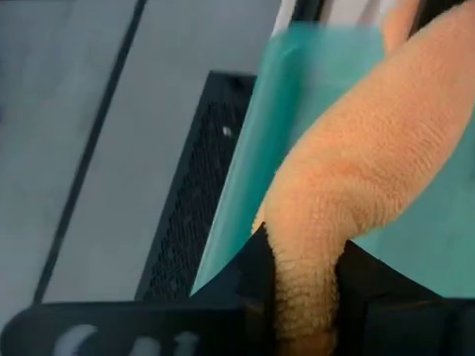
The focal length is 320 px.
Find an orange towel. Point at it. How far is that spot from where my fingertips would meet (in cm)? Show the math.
Where the fingertips would meet: at (292, 236), depth ~ 11.0 cm
Orange towel: at (364, 161), depth ~ 8.8 cm
Forward = object depth - fingertip depth = 8.8 - 11.0 = -2.2 cm
Right of the fingertips ~ 1.8 cm
Down from the fingertips ~ -2.4 cm
Straight-line distance = sqrt(forward**2 + right**2 + down**2) = sqrt((-2.2)**2 + 1.8**2 + (-2.4)**2) = 3.7 cm
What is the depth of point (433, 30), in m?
0.102
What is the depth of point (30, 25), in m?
1.919
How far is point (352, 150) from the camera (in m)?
0.089
